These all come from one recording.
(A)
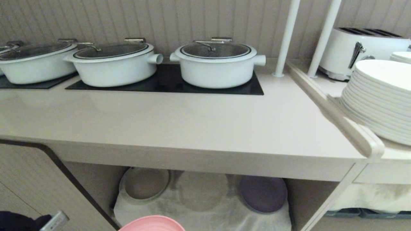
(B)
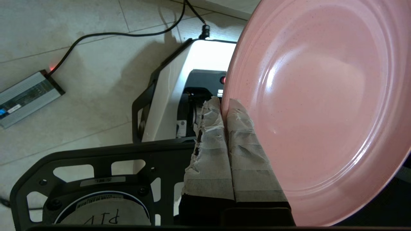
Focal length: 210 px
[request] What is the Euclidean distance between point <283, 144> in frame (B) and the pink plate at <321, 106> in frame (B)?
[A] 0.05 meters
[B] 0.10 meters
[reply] [A] 0.05 meters
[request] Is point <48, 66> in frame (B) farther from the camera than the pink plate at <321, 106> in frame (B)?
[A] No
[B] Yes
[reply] [B] Yes
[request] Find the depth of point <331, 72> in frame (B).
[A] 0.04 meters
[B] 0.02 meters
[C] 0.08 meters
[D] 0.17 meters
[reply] [D] 0.17 meters
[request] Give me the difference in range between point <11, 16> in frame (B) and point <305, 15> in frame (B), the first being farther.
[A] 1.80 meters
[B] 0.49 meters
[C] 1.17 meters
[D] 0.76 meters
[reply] [B] 0.49 meters
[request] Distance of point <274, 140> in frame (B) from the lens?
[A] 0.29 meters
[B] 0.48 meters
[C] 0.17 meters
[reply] [C] 0.17 meters
